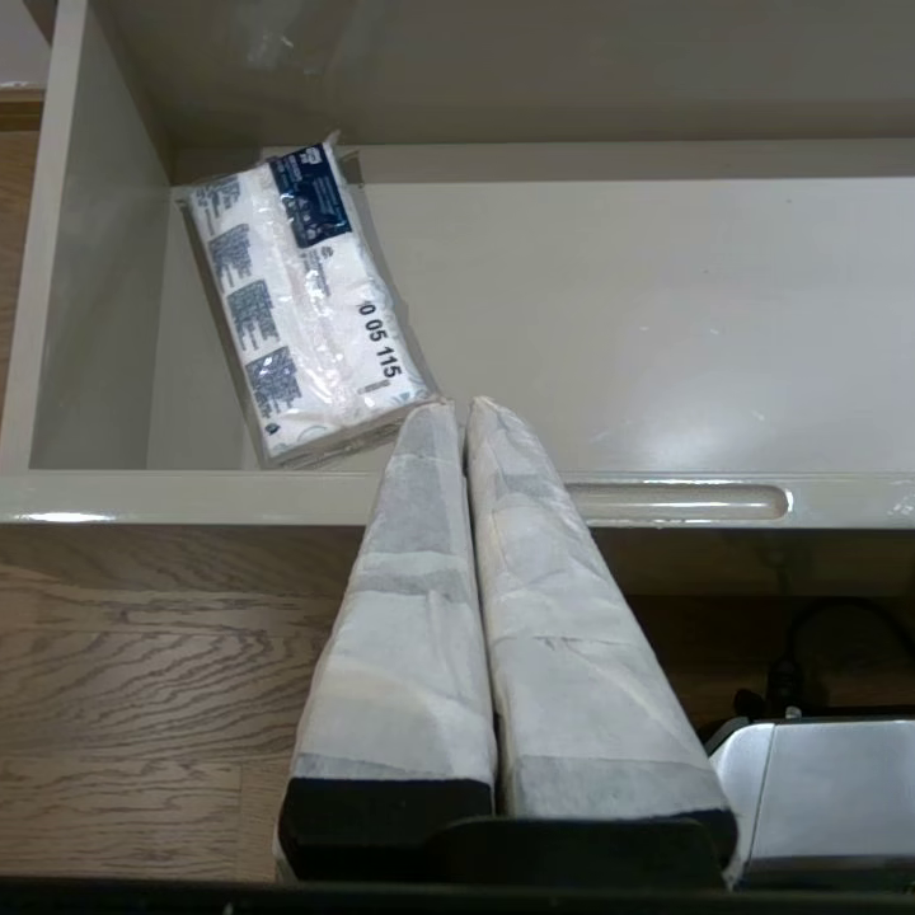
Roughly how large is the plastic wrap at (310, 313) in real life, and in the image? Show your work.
Real span ≈ 19.4 cm
Endpoints: (261, 164), (355, 447)
Span in the image = √((355 − 261)² + (447 − 164)²) = 298 px
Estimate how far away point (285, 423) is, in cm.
48.7
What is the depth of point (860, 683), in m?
0.843
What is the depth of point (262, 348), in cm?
49.7
